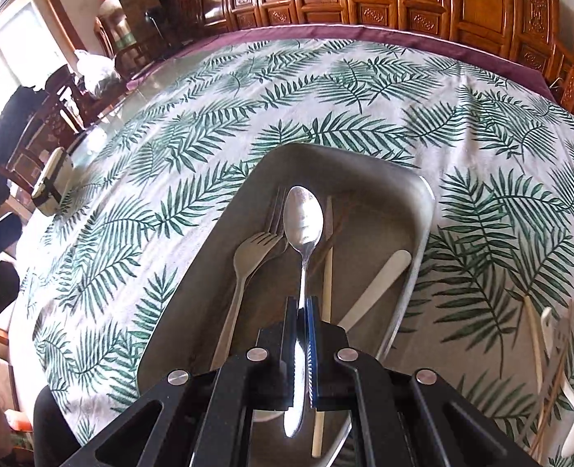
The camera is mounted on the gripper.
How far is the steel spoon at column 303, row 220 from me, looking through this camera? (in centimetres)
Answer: Approximately 15.4 centimetres
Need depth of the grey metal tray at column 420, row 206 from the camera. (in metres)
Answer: Approximately 0.148 metres
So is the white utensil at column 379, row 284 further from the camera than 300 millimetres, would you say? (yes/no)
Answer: No
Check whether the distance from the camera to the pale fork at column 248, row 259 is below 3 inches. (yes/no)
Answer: No
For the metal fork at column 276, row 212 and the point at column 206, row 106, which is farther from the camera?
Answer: The point at column 206, row 106
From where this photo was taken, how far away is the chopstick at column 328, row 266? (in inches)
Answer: Approximately 7.0 inches
